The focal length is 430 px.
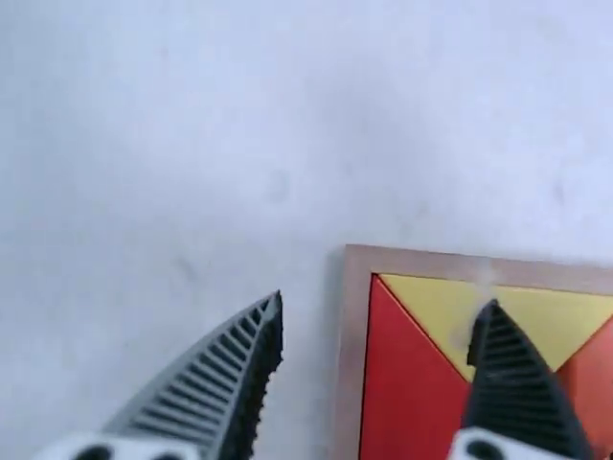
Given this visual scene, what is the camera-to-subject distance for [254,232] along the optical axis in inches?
6.36

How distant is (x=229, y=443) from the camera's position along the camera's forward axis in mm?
81

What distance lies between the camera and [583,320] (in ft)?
0.52

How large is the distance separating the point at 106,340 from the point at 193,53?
0.363 ft

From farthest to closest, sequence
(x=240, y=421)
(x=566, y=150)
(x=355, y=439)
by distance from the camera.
(x=566, y=150) → (x=355, y=439) → (x=240, y=421)

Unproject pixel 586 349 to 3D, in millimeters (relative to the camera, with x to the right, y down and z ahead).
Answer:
(101, 43, 156)

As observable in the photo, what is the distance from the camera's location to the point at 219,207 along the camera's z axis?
0.529 feet

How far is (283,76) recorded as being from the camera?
0.552ft

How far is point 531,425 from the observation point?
0.272ft

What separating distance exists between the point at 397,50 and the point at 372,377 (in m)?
0.13

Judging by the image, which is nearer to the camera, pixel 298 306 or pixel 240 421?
pixel 240 421

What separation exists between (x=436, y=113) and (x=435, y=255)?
0.189 feet

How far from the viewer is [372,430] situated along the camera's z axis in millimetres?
150

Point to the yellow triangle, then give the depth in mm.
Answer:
(556,316), 157 mm

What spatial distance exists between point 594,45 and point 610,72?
0.043ft

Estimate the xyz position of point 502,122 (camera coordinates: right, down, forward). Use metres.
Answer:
(0.079, -0.044, 0.175)

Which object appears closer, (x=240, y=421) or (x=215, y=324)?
(x=240, y=421)

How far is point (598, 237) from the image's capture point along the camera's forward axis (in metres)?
0.17
